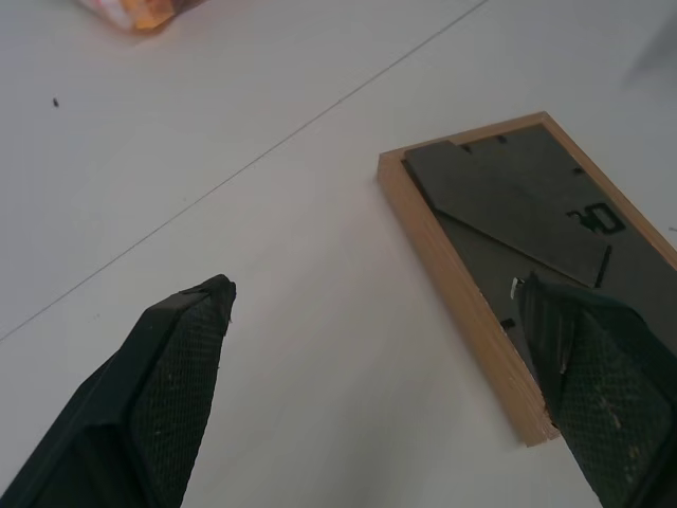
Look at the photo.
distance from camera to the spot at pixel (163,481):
65 millimeters
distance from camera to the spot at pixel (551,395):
84 millimeters
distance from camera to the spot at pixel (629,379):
62 millimeters
